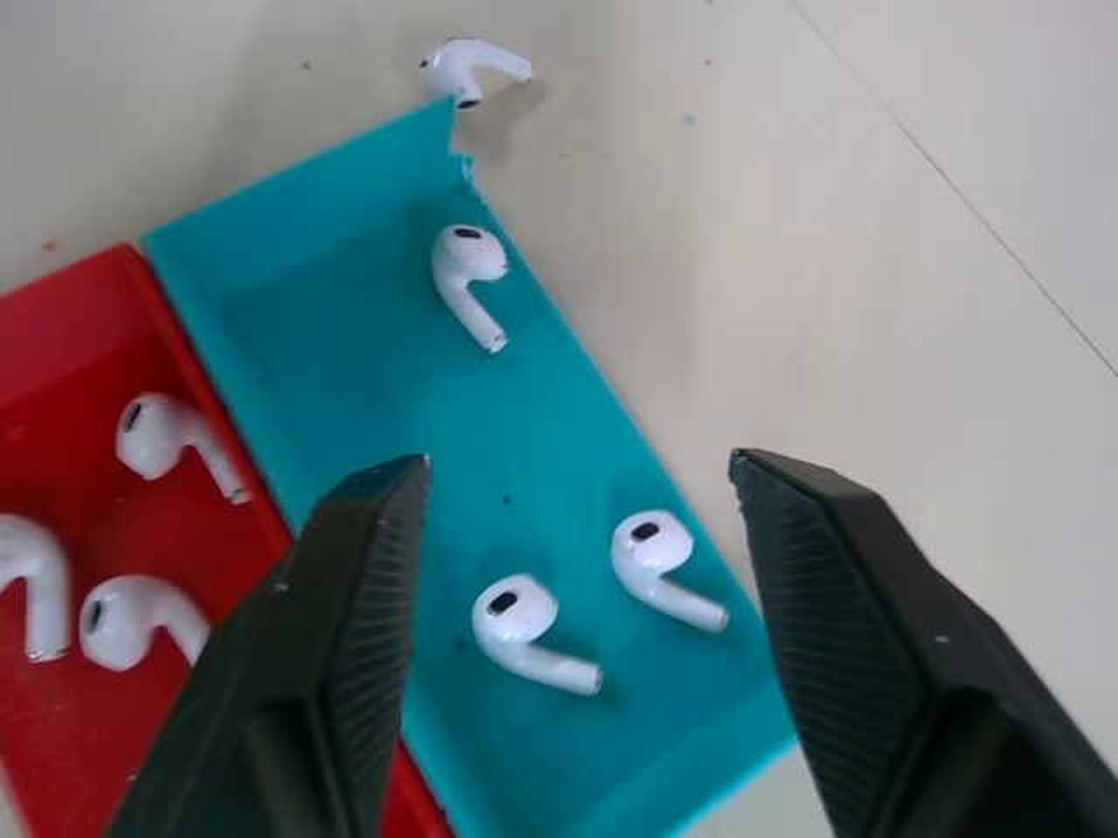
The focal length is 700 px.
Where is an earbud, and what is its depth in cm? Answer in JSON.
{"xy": [514, 610], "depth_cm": 14.6}
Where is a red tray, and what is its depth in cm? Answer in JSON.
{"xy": [60, 741], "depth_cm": 14.5}
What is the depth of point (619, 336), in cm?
18.8
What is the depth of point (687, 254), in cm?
19.7
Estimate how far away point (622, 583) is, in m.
0.162
